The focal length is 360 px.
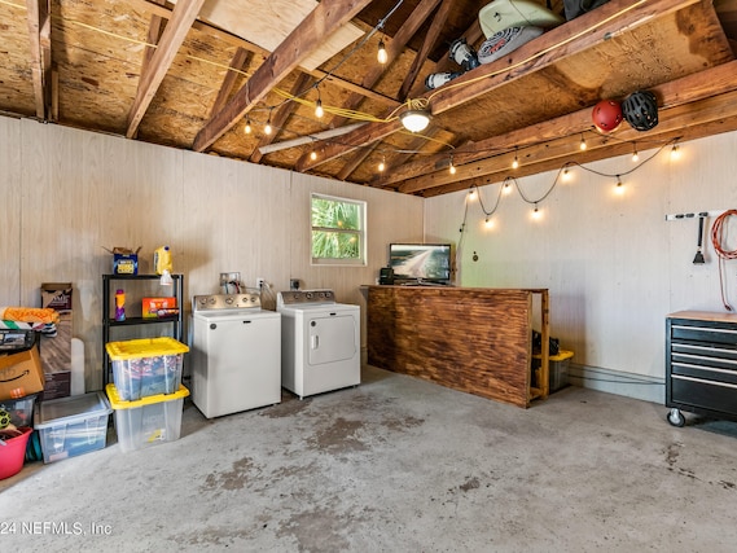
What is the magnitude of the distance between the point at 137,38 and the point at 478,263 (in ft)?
14.7

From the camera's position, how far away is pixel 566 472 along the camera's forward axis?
7.49 feet

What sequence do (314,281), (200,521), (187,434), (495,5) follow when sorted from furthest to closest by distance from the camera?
(314,281) → (187,434) → (495,5) → (200,521)

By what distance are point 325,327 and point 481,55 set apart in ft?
9.10

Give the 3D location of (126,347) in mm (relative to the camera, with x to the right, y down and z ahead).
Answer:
(-1970, 582, 3025)

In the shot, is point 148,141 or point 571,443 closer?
point 571,443

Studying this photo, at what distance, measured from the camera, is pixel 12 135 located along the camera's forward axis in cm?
310

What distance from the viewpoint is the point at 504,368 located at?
352cm

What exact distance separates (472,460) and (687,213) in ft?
10.6

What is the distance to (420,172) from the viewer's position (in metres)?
4.75

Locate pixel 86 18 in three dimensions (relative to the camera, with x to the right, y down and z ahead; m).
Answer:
(-1.94, -1.78, 2.56)

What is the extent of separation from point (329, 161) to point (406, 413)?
3.28 meters

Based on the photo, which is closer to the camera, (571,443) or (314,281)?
(571,443)

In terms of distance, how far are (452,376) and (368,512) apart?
7.47ft

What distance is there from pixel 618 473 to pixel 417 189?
4286 mm

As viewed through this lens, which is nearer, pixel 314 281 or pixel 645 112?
pixel 645 112

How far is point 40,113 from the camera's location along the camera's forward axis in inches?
122

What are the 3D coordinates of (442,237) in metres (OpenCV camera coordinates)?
(1.22, -0.64, 5.80)

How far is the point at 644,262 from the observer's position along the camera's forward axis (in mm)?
3687

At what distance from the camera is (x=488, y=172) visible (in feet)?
14.8

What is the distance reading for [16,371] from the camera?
8.60 feet

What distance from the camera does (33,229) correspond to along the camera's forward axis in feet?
10.4

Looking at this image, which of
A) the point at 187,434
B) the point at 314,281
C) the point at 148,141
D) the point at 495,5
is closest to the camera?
the point at 495,5
